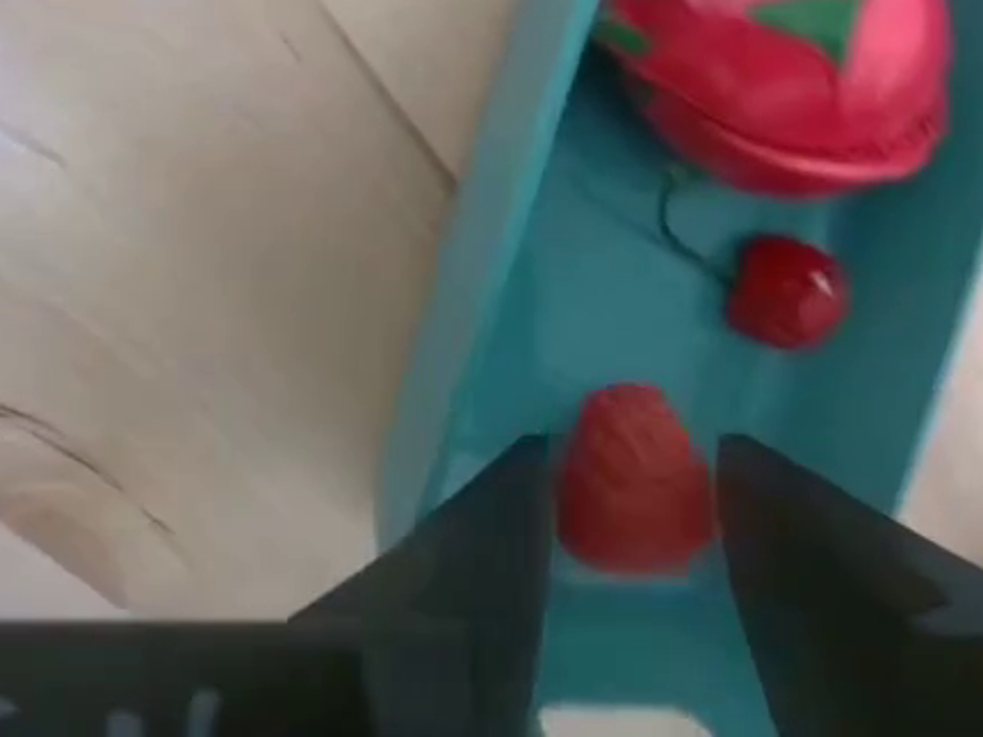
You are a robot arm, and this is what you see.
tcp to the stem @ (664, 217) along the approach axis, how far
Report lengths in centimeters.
It's 5.2 cm.

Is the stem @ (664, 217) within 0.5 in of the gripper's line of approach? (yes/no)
no

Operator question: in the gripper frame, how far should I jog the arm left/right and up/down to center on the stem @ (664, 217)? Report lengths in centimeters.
You'd move 0.7 cm right and 2.4 cm up.

